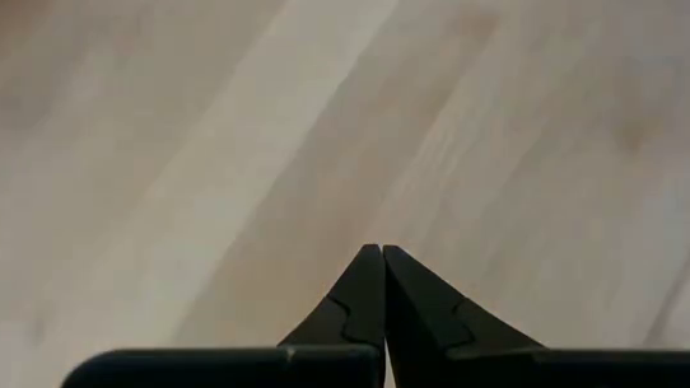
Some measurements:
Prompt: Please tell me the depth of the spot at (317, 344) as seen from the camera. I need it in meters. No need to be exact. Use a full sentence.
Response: The distance from the camera to the spot at (317, 344) is 0.06 meters.

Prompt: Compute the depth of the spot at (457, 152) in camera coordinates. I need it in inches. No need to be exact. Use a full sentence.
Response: The spot at (457, 152) lies at roughly 8 inches from the camera.

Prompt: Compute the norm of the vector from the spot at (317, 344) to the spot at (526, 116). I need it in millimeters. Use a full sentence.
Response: The real-world distance between the spot at (317, 344) and the spot at (526, 116) is approximately 188 millimeters.

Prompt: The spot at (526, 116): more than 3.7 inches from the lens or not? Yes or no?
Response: Yes

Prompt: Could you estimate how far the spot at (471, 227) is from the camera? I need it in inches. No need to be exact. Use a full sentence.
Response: Relative to the camera, the spot at (471, 227) sits at a depth of 8 inches.

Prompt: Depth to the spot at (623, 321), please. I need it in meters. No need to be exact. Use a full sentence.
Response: In camera coordinates, the spot at (623, 321) has a depth of 0.20 meters.

